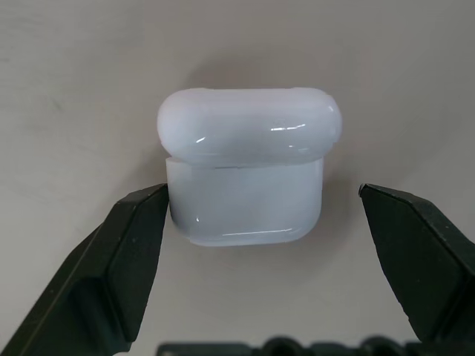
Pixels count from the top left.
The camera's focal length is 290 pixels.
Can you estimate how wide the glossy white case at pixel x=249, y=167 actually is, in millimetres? around 46 mm
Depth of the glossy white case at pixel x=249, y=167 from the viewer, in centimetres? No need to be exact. around 8 cm
